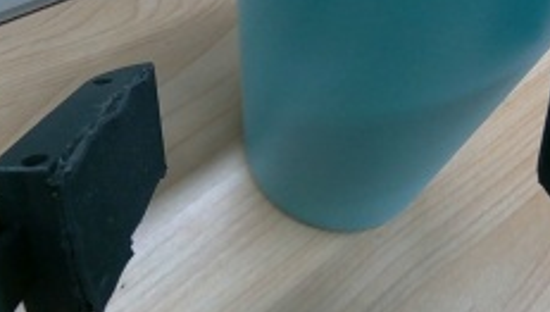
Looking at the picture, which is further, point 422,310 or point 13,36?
point 13,36

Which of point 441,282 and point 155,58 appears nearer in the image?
point 441,282

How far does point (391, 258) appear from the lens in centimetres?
15.2

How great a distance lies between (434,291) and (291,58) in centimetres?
8.5

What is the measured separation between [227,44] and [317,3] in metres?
0.111

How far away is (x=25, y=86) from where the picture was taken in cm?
17.0

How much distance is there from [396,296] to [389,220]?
0.023m

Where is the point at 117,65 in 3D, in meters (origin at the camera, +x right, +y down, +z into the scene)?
(-0.054, -0.031, 0.180)

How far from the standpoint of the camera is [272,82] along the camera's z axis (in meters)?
0.113

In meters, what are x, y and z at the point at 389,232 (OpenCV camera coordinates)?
(0.035, 0.023, 0.157)

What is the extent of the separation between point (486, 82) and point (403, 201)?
0.058m

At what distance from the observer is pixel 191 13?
0.200m

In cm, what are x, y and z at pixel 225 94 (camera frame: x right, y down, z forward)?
(-1.7, -2.2, 17.9)

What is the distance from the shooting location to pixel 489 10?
0.250 feet

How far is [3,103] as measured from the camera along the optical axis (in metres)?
0.166

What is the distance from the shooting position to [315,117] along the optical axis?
11.1cm

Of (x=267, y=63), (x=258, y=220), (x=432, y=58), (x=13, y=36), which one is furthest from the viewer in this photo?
(x=13, y=36)

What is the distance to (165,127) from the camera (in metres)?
0.168

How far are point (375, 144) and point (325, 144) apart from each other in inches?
0.46

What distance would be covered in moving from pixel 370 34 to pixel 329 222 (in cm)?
7.5

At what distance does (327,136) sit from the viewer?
11.4 centimetres

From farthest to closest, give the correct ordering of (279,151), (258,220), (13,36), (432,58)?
(13,36), (258,220), (279,151), (432,58)

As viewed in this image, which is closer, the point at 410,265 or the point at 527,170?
the point at 410,265
